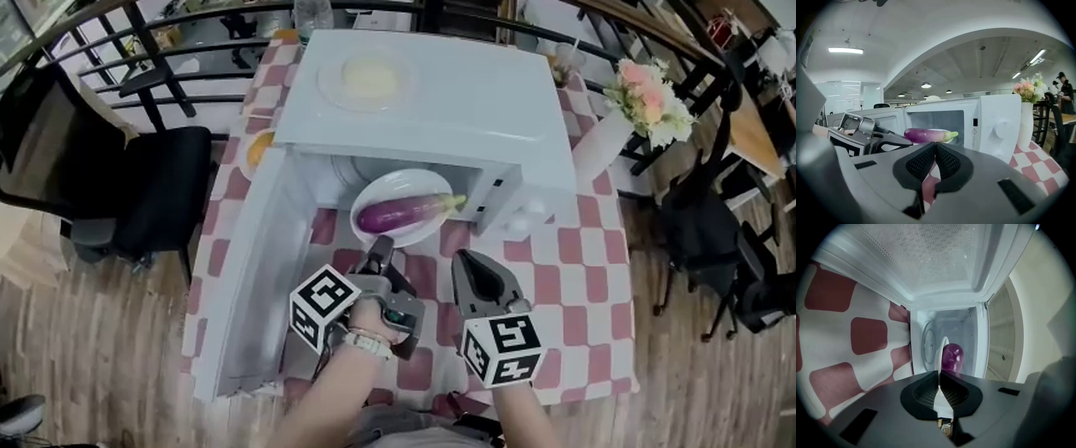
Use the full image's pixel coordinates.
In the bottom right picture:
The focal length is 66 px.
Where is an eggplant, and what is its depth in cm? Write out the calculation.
Pixel: (952, 358)
Edges: (941, 357), (963, 358)
Span in pixels = sqrt((963 - 941)^2 + (358 - 357)^2) = 22 px
Physical span: about 3.3 cm
Distance = focal length * physical span / span in pixels = 66 * 3.3 / 22 = 9.9 cm
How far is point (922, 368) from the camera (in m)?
0.22
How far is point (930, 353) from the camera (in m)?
0.30
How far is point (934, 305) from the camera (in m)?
0.18
